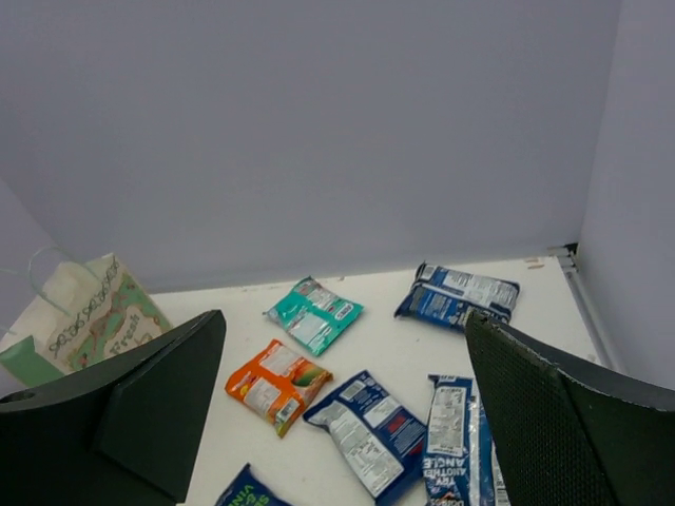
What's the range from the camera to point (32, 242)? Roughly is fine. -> 95 centimetres
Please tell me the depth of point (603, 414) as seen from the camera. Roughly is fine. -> 7 centimetres
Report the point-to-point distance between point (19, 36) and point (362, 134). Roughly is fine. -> 60 centimetres
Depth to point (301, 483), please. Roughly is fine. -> 61 centimetres
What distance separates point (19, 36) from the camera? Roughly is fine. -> 69 centimetres
